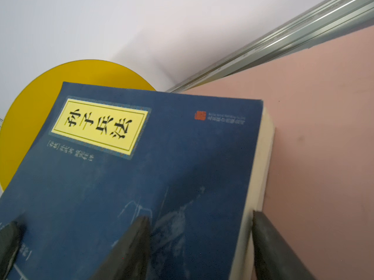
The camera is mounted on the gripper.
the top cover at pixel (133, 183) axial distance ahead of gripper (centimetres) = 2.3
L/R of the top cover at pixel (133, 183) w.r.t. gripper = left
